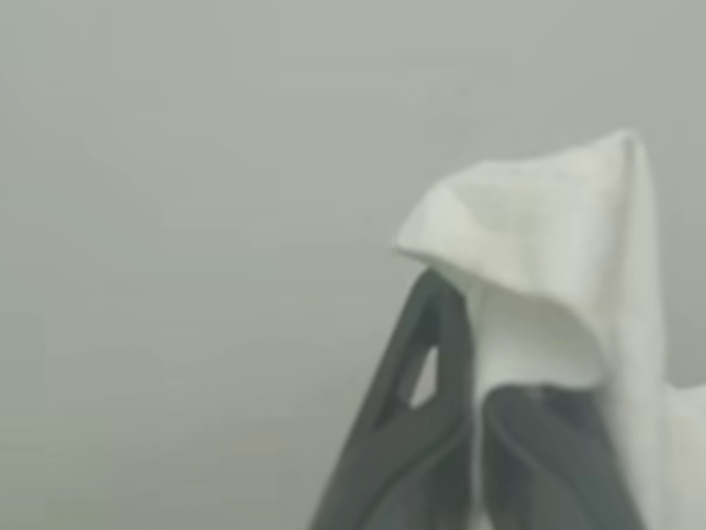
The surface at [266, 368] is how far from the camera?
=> ~449 millimeters
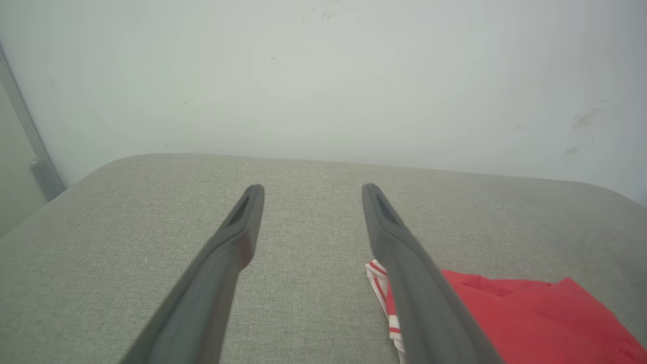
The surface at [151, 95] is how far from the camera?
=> ~584 millimeters
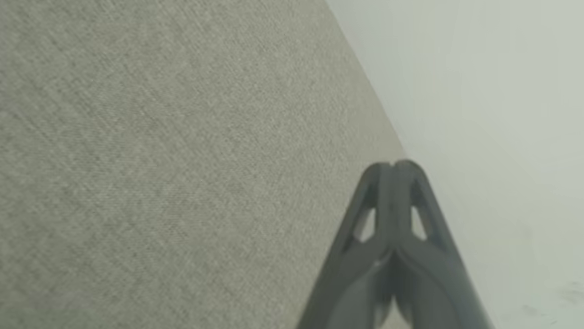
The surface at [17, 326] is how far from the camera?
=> ~162 millimeters
